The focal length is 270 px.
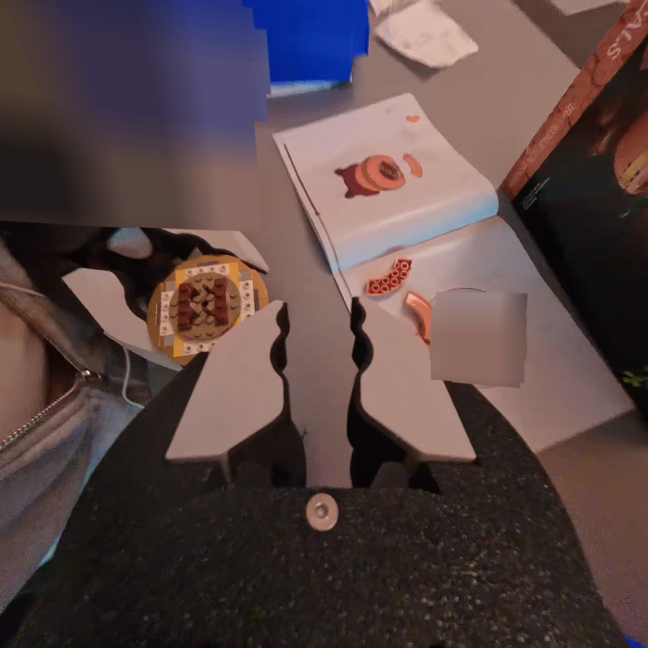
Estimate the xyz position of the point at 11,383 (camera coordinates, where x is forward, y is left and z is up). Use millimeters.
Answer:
(154, 177, -34)

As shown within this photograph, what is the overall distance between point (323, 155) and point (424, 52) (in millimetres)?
206

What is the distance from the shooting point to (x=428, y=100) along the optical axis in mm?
327

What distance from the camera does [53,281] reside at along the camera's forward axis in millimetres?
169

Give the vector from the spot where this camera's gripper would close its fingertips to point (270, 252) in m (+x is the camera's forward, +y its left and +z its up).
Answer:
(0.128, 0.052, 0.061)

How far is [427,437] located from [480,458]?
1.2 cm

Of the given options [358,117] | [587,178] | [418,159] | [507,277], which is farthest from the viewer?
[358,117]

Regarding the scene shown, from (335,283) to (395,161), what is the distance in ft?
0.513

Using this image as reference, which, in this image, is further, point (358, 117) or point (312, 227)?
point (358, 117)

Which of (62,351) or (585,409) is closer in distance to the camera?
(62,351)

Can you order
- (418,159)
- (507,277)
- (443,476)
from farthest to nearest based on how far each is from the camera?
(418,159) → (507,277) → (443,476)

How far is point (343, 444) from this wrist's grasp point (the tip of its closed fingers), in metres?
0.127

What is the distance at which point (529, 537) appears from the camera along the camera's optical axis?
49 mm

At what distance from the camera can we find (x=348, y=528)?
4.7 cm

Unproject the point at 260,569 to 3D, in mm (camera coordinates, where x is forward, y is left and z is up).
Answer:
(43, 10, -39)

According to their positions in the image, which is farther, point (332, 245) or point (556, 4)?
point (556, 4)

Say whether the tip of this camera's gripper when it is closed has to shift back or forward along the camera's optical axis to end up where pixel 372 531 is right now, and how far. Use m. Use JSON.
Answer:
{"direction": "back", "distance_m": 0.096}

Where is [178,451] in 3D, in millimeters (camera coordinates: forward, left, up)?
(63, 34, -30)

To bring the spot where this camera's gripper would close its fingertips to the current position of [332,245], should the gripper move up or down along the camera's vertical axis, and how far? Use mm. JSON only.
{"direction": "up", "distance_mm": 63}

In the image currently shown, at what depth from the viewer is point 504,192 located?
28.2 centimetres

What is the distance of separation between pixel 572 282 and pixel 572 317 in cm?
3.0

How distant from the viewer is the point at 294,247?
272mm

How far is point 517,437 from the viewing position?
0.066 m

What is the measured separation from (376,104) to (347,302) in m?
0.260

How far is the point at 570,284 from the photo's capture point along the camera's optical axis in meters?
0.237

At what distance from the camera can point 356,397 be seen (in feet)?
0.251
